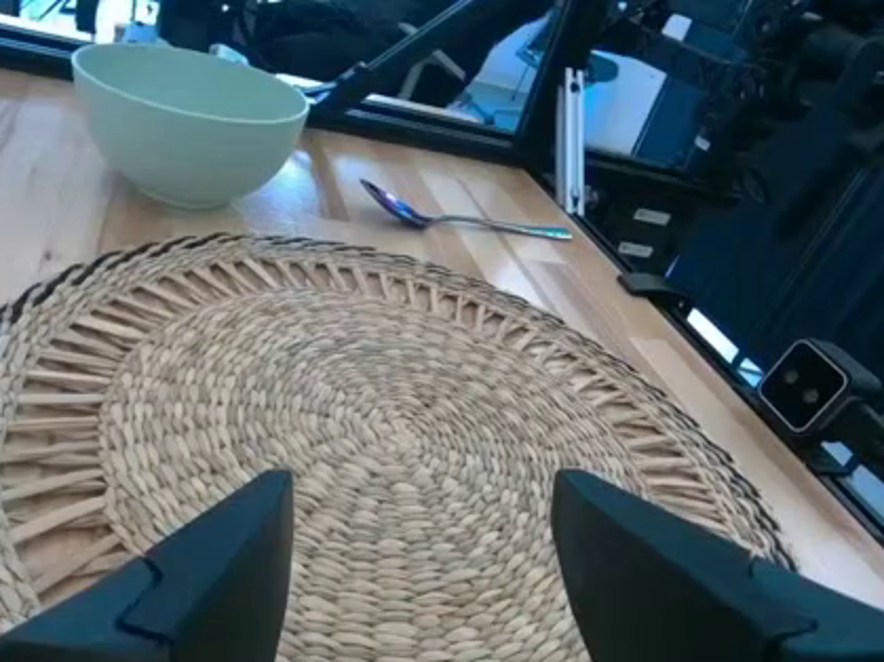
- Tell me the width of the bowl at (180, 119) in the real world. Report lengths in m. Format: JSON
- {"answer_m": 0.134}
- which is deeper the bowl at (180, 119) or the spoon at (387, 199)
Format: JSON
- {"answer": "spoon"}
